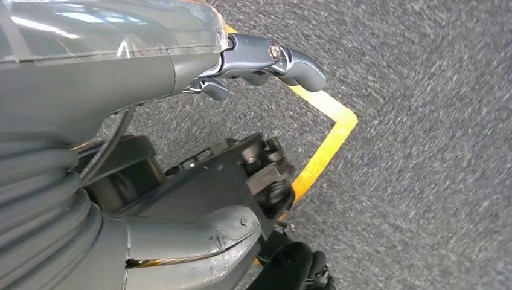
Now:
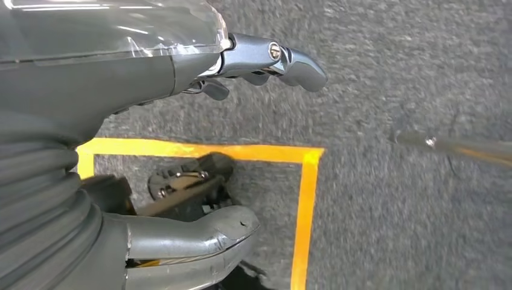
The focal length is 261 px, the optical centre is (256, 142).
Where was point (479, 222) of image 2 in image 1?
out of view
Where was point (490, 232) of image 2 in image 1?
out of view
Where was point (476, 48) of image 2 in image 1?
out of view
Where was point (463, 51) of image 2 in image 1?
out of view
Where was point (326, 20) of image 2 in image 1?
out of view
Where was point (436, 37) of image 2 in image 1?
out of view
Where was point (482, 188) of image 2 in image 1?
out of view
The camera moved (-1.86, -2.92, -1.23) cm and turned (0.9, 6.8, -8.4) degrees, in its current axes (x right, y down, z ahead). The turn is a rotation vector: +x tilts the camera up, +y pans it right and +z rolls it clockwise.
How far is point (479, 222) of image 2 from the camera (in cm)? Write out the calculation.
Same point in image 1: out of view, so can't triangulate
Estimated depth ≈ 71.5 cm
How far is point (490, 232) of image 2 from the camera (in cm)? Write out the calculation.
Same point in image 1: out of view, so can't triangulate
Estimated depth ≈ 71.6 cm
